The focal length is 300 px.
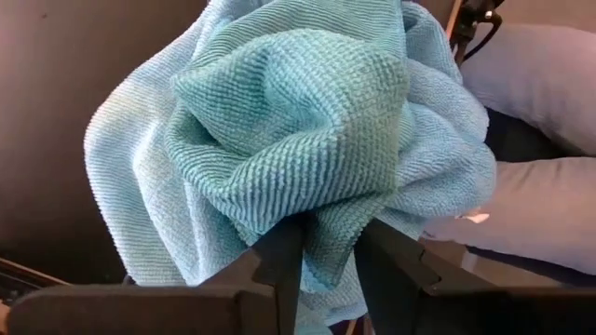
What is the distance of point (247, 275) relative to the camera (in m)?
0.06

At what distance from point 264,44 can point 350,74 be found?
28 mm

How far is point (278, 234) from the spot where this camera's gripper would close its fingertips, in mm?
31

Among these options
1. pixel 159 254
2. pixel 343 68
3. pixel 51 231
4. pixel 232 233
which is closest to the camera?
pixel 343 68

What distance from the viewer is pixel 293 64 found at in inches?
3.31

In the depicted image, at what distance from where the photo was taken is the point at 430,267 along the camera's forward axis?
0.07 metres

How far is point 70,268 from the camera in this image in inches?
10.97

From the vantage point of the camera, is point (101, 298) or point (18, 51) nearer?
point (101, 298)

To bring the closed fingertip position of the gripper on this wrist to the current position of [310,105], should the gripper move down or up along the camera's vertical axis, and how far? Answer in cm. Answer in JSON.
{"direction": "up", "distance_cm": 3.7}

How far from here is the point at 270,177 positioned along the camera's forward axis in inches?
3.23

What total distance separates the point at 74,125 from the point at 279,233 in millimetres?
308

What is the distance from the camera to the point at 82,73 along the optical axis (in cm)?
30.0

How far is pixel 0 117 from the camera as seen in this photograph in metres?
0.29

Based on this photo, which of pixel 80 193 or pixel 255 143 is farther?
pixel 80 193

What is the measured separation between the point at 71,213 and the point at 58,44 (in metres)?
0.17

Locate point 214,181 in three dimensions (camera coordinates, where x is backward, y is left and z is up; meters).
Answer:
(-0.089, 0.025, -0.003)

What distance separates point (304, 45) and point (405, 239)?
2.38 inches

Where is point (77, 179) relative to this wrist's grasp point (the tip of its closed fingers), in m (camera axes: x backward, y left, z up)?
(-0.178, 0.225, 0.011)

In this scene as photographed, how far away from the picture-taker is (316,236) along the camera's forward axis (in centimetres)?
9.4

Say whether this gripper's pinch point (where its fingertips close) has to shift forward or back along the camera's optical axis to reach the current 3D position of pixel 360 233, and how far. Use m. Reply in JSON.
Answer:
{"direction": "back", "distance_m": 0.018}

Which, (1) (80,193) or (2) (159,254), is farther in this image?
(1) (80,193)

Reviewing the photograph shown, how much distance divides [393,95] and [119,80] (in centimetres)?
30.9

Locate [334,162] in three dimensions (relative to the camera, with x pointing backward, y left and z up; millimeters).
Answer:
(-79, -9, 2)

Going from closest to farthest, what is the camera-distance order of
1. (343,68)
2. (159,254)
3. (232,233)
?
1. (343,68)
2. (232,233)
3. (159,254)

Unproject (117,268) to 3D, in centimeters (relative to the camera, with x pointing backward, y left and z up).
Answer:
(-28.1, 17.2, -9.2)

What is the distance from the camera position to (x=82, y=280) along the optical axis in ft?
0.91

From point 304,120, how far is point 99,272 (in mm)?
291
